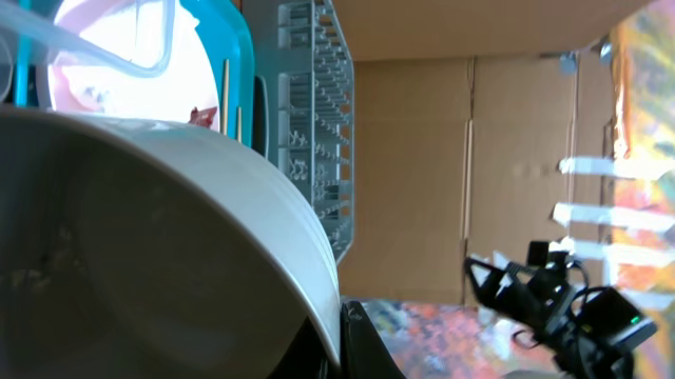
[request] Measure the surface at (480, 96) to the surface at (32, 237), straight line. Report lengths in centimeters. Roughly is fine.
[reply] about 114 cm
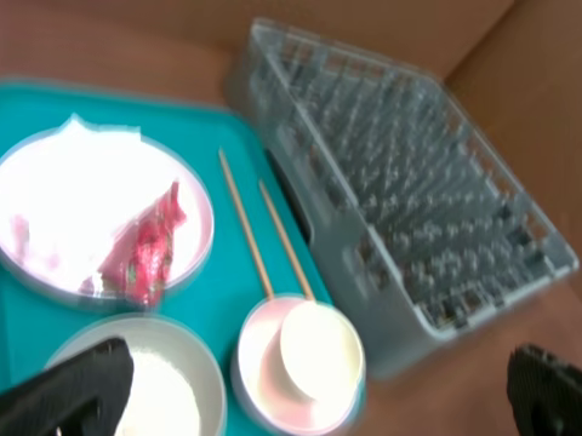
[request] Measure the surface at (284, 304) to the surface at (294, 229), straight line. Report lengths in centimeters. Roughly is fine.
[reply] about 14 cm
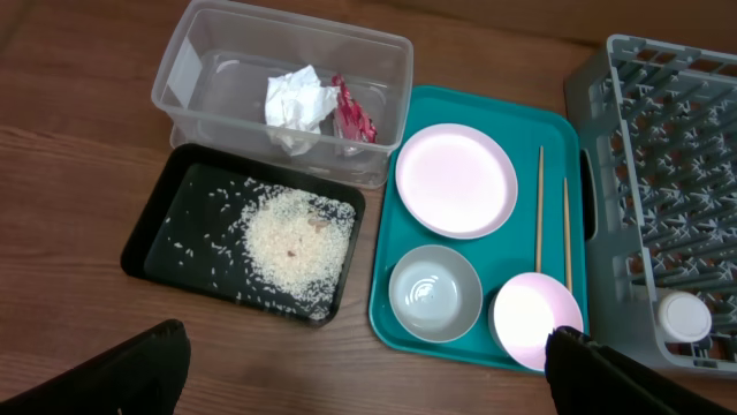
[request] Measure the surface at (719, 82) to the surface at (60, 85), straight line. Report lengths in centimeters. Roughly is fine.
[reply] about 106 cm
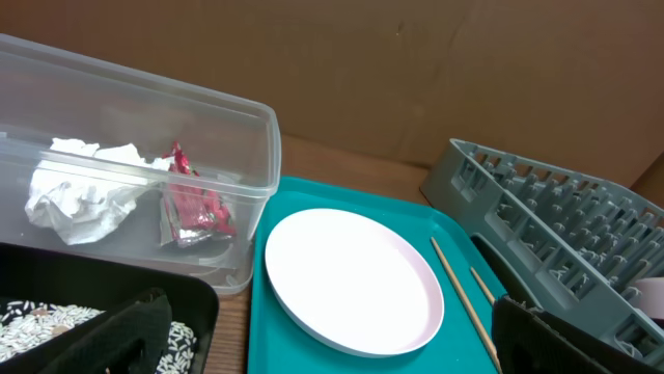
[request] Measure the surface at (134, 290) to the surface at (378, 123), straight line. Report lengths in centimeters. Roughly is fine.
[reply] about 50 cm
